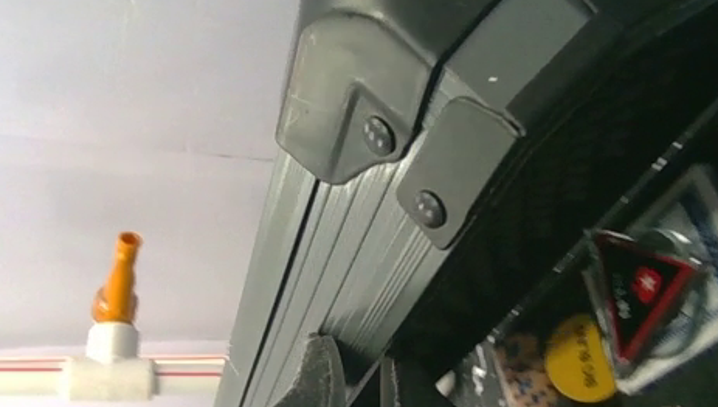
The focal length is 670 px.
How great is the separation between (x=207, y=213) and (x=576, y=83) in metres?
0.668

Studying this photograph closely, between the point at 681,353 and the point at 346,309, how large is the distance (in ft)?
0.654

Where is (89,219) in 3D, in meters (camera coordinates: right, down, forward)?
(-0.281, 0.018, 0.709)

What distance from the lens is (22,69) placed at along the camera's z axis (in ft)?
1.769

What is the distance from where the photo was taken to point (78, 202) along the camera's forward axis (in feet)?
2.243

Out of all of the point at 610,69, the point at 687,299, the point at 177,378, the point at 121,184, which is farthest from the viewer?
the point at 121,184

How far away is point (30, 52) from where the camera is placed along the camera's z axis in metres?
0.527

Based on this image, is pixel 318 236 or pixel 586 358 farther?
pixel 586 358

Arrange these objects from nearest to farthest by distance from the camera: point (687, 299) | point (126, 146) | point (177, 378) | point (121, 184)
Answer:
point (687, 299) < point (177, 378) < point (126, 146) < point (121, 184)

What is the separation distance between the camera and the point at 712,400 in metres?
0.257

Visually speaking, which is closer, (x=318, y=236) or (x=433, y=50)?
(x=433, y=50)

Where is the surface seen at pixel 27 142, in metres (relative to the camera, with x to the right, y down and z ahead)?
(-0.291, -0.053, 0.604)

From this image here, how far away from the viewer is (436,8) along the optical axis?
96mm

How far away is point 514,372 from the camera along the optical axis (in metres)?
0.376

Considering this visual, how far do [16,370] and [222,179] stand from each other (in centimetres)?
26.2

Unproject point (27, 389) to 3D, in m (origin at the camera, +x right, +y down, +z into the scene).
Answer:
(-0.252, 0.141, 0.505)

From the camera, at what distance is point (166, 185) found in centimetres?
68.0

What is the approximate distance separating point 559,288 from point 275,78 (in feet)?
1.045

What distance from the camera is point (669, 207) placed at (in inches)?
11.10

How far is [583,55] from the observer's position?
8.9 centimetres

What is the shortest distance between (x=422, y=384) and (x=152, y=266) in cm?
73.9

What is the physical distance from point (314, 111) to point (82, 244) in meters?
0.701
